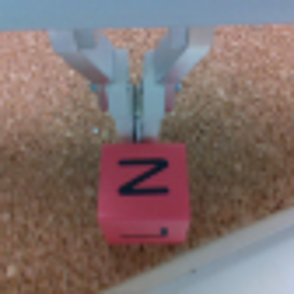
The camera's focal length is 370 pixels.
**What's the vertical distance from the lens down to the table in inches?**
The camera is at 6.6 inches.

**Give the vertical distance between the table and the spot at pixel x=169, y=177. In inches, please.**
It's 1.5 inches up.

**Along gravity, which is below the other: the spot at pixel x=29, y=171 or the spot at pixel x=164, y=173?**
The spot at pixel x=29, y=171 is lower.

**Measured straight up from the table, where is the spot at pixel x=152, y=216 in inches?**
Its height is 1.5 inches.

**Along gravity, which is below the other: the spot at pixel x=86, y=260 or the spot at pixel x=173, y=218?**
It's the spot at pixel x=86, y=260.

